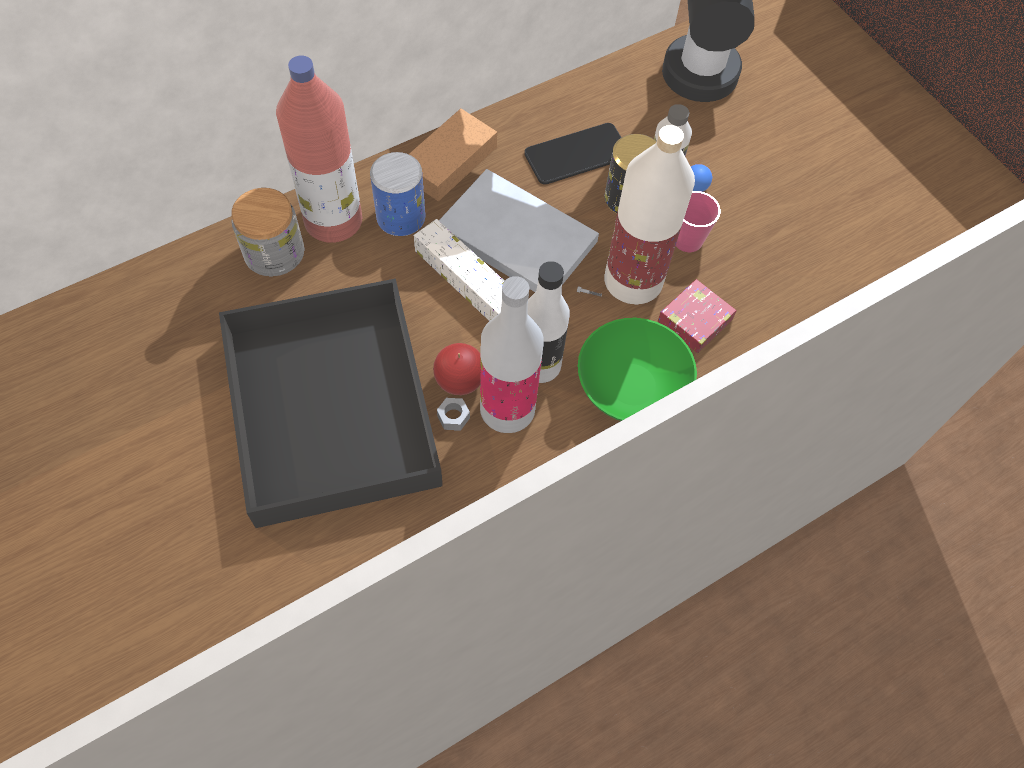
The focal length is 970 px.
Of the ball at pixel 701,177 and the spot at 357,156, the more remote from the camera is the spot at 357,156.
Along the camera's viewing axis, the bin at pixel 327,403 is 4.4 feet out.
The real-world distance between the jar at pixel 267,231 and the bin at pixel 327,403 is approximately 0.8 feet.
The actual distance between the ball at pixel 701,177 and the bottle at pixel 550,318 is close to 1.4 feet.
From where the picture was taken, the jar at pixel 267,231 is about 4.4 feet away.
